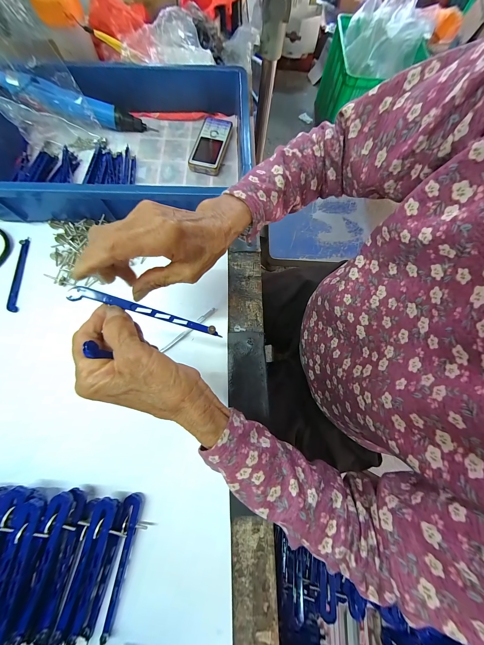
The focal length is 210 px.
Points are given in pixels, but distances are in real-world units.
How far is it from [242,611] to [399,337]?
33.0 centimetres

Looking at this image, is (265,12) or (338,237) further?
(338,237)

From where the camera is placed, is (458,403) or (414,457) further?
(414,457)

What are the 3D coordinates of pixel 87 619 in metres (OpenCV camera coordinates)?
(-0.154, 0.296, 0.213)

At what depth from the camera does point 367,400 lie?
0.694 feet

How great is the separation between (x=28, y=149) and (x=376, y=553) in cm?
73.7

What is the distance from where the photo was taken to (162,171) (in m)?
0.40

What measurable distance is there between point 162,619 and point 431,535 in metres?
0.28

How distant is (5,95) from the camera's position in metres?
0.35

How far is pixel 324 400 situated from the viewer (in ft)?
1.00

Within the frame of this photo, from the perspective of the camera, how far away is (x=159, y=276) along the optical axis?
0.608 feet

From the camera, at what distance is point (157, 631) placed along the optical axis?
214 millimetres

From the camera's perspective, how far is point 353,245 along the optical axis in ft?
3.43

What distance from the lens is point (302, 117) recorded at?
1628mm

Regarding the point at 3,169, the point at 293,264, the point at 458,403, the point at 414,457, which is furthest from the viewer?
the point at 293,264

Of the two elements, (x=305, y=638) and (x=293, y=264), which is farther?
(x=293, y=264)

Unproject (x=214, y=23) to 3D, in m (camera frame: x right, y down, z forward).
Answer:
(-0.065, -0.714, 0.509)

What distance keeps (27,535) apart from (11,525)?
2.2cm

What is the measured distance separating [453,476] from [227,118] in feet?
2.02

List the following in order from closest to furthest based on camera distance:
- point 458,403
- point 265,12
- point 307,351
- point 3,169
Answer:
point 458,403 < point 307,351 < point 3,169 < point 265,12

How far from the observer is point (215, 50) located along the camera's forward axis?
51.6 cm

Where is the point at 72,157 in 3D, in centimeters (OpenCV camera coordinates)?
(-31.2, -30.3, 39.2)

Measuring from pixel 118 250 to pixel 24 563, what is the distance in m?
0.31
